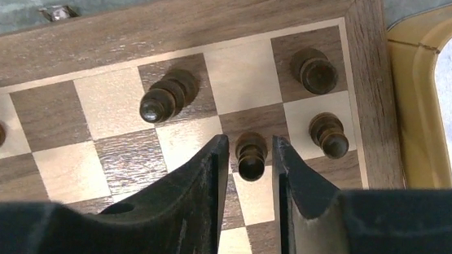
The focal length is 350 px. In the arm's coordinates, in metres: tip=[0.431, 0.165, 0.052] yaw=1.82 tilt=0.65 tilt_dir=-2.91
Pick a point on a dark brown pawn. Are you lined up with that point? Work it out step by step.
Dark brown pawn: pixel (172, 94)
Where the gripper would land if lowered straight down: (250, 135)
Gap right in the picture: about -0.029 m
Gap up in the picture: about 0.024 m
Picture right, in the arm's axes = (cos(yaw), sin(yaw)) = (cos(1.82), sin(1.82)) = (-0.247, 0.969)
Picture up, in the arm's axes = (-sin(yaw), cos(yaw)) = (-0.969, -0.247)
Move = gap right * picture right + gap up * picture up = -0.029 * (-0.247, 0.969) + 0.024 * (-0.969, -0.247) = (-0.016, -0.034) m
New position = tip + move = (0.431, 0.165) + (-0.016, -0.034) = (0.415, 0.131) m
Length of the move = sqrt((-0.016)^2 + (-0.034)^2) = 0.038 m
Lined up (within 0.02 m)? 0.038 >= 0.02, so no
